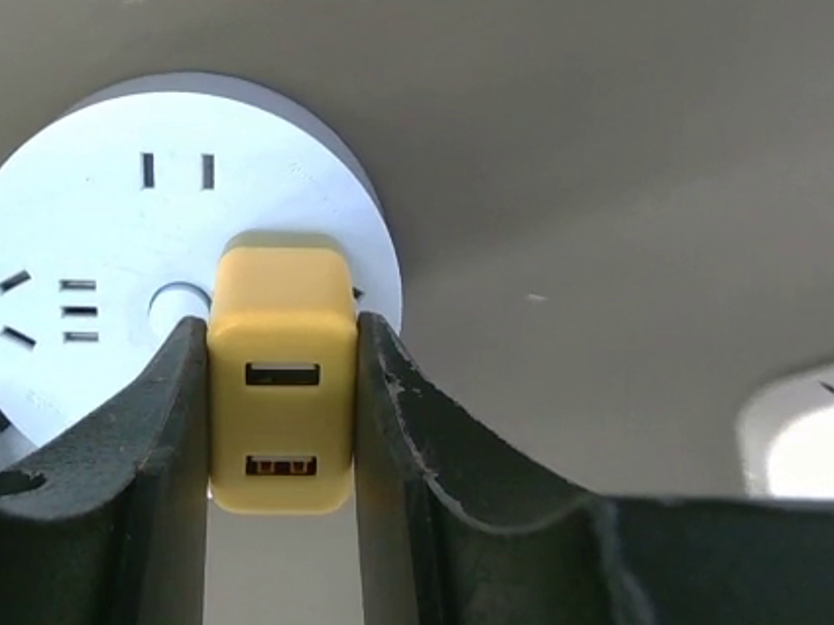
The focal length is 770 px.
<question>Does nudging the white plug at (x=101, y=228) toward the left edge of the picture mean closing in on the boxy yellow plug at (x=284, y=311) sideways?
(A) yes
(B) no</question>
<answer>(B) no</answer>
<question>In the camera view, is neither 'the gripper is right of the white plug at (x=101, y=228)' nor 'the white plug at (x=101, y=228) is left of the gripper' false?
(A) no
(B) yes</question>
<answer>(B) yes</answer>
